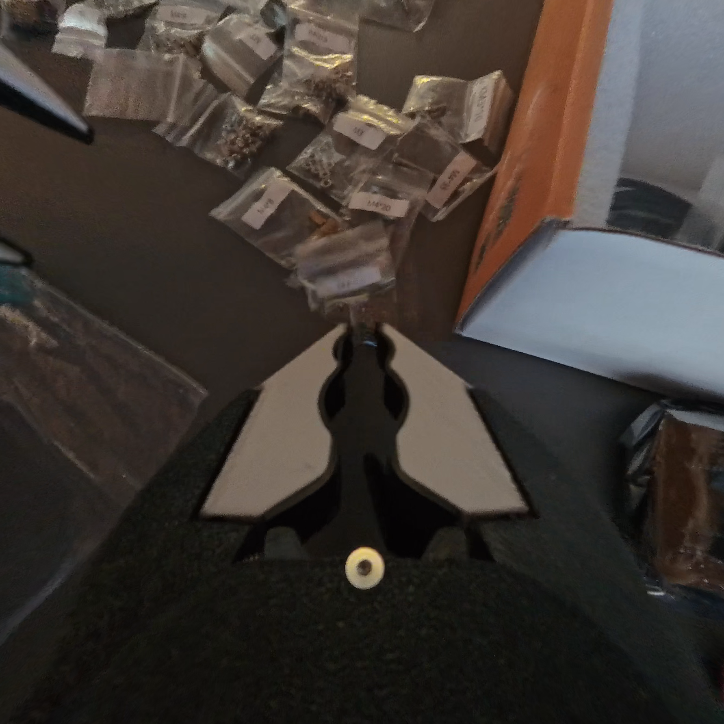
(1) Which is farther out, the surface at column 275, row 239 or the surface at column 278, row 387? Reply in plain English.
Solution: That would be the surface at column 275, row 239.
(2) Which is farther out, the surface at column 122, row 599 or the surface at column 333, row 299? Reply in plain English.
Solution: That would be the surface at column 333, row 299.
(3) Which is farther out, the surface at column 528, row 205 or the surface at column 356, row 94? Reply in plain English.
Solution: That would be the surface at column 356, row 94.
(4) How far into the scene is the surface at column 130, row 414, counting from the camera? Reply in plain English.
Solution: It's roughly 6.0 inches from the lens.
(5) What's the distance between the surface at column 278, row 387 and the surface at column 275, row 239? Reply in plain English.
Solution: Just about 3.8 inches.
